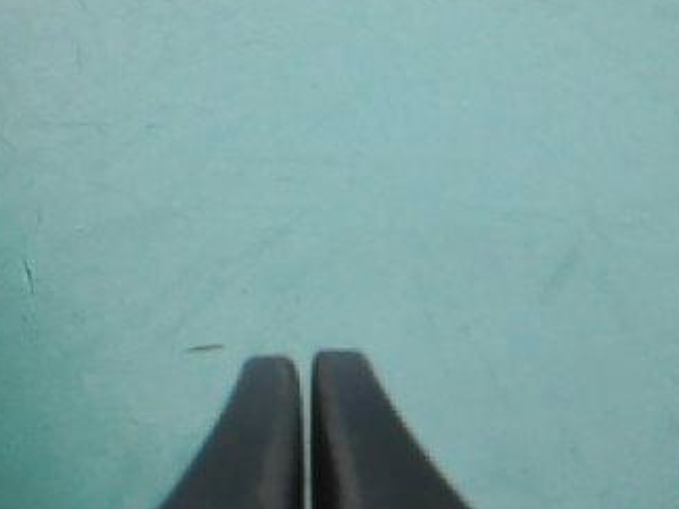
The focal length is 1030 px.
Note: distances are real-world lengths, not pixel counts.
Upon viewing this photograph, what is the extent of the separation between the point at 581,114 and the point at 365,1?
0.077 meters

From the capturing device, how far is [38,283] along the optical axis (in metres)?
0.281

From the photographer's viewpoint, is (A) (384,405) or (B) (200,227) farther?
(B) (200,227)

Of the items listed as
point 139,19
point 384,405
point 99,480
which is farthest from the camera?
point 139,19

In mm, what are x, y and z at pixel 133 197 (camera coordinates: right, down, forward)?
(-59, -16, 294)

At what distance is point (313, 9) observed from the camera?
32.7 cm

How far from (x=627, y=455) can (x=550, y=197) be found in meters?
0.075

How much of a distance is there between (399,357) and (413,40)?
0.105 m

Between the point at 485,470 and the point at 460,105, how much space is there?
0.110m

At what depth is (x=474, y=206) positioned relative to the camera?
0.999ft

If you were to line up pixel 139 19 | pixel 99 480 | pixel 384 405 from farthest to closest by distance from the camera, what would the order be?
pixel 139 19 → pixel 99 480 → pixel 384 405

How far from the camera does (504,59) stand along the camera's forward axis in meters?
0.327

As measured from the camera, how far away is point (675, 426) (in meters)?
0.285

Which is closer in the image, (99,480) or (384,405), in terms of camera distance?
(384,405)

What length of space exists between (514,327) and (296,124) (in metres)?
0.087

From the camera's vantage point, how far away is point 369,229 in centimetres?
29.8

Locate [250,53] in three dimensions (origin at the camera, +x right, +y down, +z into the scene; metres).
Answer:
(-0.028, -0.063, 0.318)

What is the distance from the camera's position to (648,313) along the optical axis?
0.297m

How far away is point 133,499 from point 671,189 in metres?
0.177

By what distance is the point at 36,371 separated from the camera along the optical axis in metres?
0.272

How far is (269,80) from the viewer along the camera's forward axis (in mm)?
315

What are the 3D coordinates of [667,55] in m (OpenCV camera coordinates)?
(0.105, -0.064, 0.333)
